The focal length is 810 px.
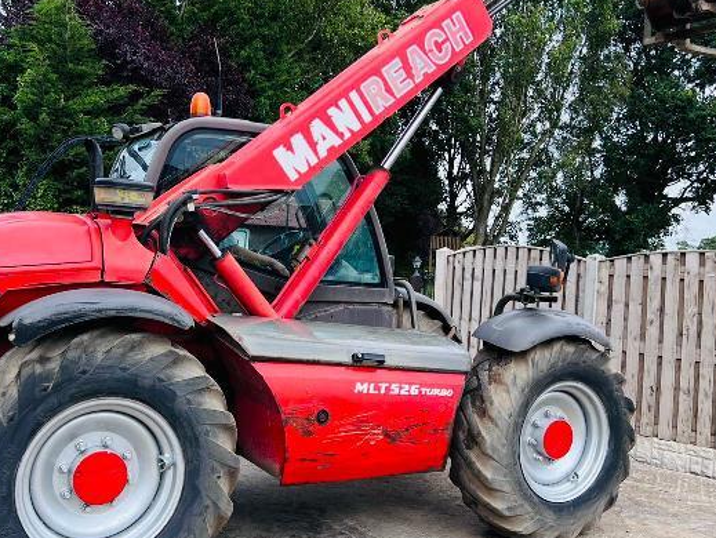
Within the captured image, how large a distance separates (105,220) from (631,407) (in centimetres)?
296

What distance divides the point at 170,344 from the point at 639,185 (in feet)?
90.4

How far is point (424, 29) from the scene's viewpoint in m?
4.62

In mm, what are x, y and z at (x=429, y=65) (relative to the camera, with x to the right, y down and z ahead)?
(412, -1171, 4659)

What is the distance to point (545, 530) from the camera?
4.12m

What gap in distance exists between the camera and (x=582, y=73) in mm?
24833

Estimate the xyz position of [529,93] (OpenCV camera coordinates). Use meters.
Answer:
(5.10, -5.25, 24.23)

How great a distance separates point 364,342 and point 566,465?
4.82 ft

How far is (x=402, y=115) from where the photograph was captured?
919 inches

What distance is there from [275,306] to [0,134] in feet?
36.0

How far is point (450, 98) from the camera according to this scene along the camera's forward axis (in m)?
25.1

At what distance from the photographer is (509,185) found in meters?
25.9

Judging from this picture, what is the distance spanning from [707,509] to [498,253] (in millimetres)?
3943

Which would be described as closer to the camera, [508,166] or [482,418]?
[482,418]

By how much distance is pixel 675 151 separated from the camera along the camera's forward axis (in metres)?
28.2

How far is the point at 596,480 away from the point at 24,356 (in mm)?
2979

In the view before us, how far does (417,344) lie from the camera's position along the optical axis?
13.0 ft

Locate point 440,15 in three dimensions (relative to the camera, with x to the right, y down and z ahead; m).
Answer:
(0.48, -1.47, 4.69)

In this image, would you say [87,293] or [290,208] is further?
[290,208]

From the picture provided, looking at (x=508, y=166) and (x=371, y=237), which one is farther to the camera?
(x=508, y=166)

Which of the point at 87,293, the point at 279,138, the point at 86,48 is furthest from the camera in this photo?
the point at 86,48

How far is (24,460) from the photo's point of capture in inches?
118

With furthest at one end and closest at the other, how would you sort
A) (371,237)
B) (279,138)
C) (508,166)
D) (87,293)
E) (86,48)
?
1. (508,166)
2. (86,48)
3. (371,237)
4. (279,138)
5. (87,293)
